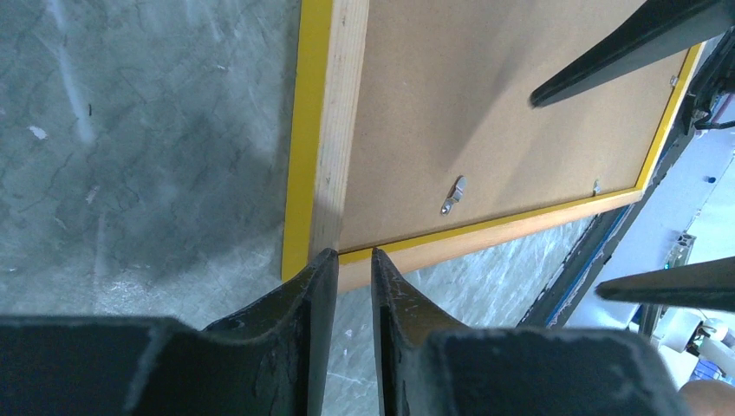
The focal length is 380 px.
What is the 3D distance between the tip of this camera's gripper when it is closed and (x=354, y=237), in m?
0.021

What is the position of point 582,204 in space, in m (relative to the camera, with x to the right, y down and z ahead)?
(0.183, -0.005, 0.314)

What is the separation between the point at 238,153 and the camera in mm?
134

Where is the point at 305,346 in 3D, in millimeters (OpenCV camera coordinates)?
(-14, 32, 88)

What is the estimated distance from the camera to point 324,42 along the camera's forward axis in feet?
0.399

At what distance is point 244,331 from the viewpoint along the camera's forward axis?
7.0cm

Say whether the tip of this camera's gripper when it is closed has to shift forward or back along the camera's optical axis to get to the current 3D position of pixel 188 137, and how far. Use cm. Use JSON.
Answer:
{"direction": "back", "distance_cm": 2.8}

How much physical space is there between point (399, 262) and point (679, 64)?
0.381 metres

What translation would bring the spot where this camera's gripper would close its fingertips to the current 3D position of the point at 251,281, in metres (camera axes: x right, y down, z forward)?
(-0.042, 0.012, 0.008)

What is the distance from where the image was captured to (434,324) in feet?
0.249

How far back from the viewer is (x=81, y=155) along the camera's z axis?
0.105 m

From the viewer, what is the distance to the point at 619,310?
0.678 metres

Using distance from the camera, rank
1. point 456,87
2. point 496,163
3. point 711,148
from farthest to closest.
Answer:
1. point 711,148
2. point 496,163
3. point 456,87

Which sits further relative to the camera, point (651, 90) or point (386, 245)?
point (651, 90)

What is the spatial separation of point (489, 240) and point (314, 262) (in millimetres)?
143

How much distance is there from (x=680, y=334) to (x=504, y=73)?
3.682ft

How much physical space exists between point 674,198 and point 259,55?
750 mm

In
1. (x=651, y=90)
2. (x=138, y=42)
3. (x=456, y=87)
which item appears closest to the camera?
(x=138, y=42)

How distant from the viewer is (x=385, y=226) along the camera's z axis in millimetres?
180

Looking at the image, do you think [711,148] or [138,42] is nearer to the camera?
[138,42]

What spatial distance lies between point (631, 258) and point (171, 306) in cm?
66.2

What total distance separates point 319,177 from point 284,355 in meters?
0.080

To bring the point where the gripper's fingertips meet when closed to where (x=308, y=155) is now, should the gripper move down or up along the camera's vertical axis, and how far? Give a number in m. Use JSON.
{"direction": "up", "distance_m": 0.038}

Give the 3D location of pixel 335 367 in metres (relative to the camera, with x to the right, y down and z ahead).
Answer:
(-0.018, 0.090, 0.213)

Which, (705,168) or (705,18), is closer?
(705,18)

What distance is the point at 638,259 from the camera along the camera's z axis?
622 mm

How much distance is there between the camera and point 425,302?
9.2 cm
